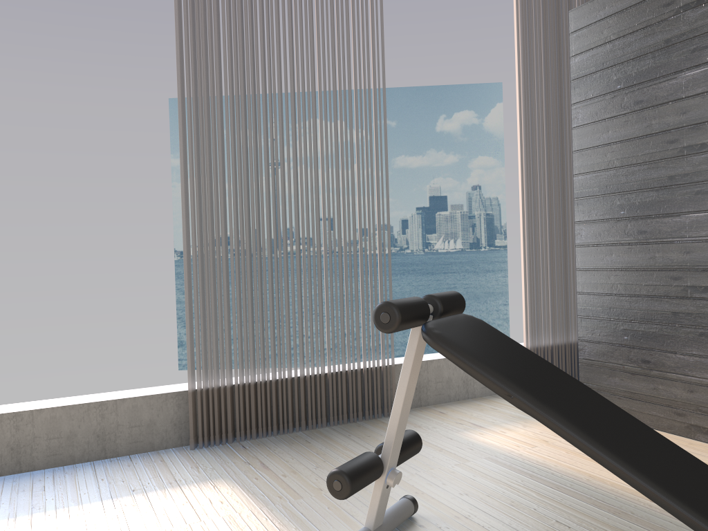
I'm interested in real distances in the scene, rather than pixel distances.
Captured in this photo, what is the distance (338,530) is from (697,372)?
1.78 meters

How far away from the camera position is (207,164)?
9.39 feet

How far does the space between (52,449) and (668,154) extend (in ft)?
9.92

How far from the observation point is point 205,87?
112 inches

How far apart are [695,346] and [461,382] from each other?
1.30 meters

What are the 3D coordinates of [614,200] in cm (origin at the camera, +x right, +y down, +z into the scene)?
(130, -33, 306)

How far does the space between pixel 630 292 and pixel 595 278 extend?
221 millimetres

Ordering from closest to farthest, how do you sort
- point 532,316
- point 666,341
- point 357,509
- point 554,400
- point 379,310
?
point 554,400, point 379,310, point 357,509, point 666,341, point 532,316

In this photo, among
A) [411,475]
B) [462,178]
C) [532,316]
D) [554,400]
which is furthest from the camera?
[462,178]

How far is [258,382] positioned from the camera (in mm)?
2970

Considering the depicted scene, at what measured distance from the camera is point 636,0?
2911 mm

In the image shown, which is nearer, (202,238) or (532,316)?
(202,238)

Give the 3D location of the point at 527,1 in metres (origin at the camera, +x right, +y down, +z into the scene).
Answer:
(1.07, -1.63, 3.77)

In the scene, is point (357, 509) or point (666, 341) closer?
point (357, 509)

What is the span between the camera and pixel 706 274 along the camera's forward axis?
2.65 m

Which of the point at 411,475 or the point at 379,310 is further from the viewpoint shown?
the point at 411,475

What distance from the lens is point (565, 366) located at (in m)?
3.90

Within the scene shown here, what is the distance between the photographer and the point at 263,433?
298 centimetres

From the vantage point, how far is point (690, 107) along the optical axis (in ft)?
8.82

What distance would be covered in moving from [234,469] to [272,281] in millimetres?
908

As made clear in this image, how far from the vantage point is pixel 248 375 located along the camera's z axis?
2973 millimetres

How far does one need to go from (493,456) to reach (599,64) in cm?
201

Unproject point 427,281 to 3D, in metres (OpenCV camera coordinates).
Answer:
(3.89, 0.86, 32.41)
